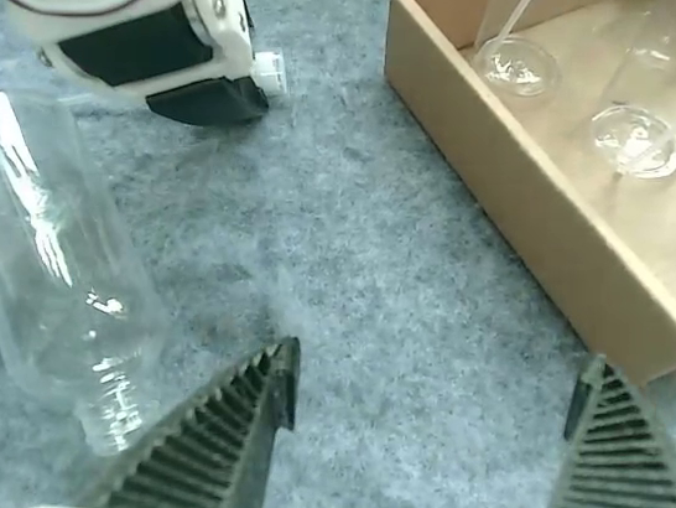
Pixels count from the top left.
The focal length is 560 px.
Depth comparison between the spot at pixel (670, 271) and the spot at pixel (578, 478): which is farther? -> The spot at pixel (670, 271), by depth.
Depth comparison between the spot at pixel (175, 276) and the spot at pixel (477, 40): which is farther? -> The spot at pixel (477, 40), by depth.
Depth comparison between the spot at pixel (399, 420) and the spot at pixel (467, 139): which is farther? -> The spot at pixel (467, 139), by depth.
What depth would a depth sensor at the camera report for the spot at pixel (99, 284)? -> Close to 18.3 centimeters.
